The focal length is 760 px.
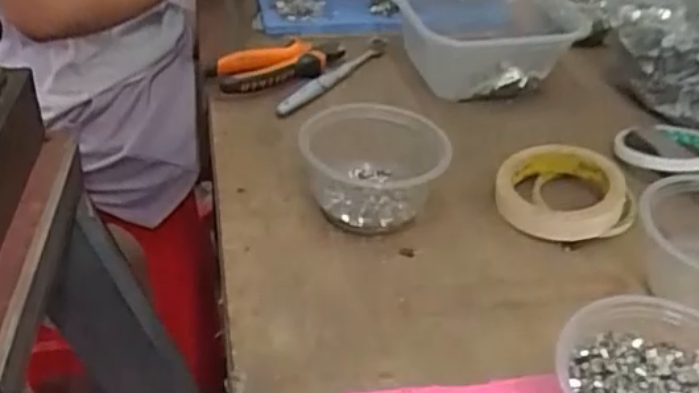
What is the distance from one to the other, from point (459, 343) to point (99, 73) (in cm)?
61.2

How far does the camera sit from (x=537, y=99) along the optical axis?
29.78 inches

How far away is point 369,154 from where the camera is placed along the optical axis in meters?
0.618

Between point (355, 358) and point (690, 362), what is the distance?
0.196 m

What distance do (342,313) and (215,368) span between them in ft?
2.868

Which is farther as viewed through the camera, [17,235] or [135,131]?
[135,131]

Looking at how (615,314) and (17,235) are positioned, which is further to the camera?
(17,235)

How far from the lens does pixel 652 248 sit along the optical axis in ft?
1.844

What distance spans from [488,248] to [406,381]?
0.499 ft

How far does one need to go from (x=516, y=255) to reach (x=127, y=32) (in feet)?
2.101

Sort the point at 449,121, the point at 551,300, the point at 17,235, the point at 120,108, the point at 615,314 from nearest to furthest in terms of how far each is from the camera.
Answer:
the point at 615,314, the point at 551,300, the point at 17,235, the point at 449,121, the point at 120,108

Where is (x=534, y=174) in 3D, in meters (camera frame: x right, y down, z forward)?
(0.156, -0.018, 0.645)

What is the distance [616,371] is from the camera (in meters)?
0.425

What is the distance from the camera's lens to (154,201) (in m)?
1.007

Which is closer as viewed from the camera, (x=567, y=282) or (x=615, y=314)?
(x=615, y=314)

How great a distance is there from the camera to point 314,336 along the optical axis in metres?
0.504

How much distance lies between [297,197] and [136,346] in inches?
15.46

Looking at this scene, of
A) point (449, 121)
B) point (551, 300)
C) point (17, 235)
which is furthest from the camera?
point (449, 121)

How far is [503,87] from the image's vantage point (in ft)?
2.417

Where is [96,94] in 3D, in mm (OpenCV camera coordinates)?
(-312, -126, 926)

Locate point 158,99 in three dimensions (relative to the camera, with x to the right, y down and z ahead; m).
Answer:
(-0.242, -0.123, 0.954)

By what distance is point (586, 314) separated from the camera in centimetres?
44.5

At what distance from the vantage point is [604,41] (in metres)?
0.857
